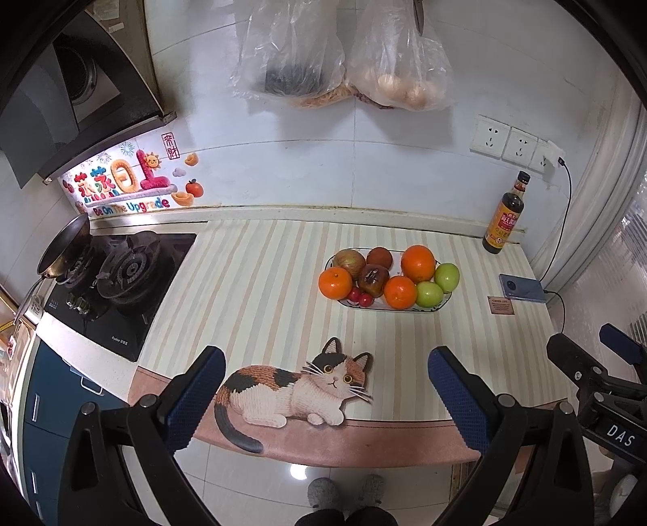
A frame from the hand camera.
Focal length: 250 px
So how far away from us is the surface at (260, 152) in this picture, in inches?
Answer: 20.0 in
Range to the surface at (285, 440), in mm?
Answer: 332 mm
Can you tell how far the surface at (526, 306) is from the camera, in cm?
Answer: 45.8 cm
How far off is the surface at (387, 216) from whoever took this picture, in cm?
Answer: 61.0 cm
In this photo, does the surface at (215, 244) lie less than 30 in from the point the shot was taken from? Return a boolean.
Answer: True
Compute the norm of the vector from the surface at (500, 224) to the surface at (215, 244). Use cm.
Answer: 74.2 cm
